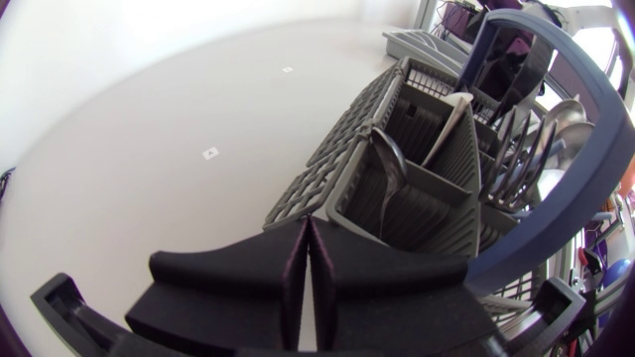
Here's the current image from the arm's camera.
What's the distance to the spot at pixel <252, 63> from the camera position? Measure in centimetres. About 41 centimetres from the camera.
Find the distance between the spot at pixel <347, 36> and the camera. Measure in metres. Roughly 0.58 metres.
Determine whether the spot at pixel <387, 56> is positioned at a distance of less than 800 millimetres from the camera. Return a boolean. true
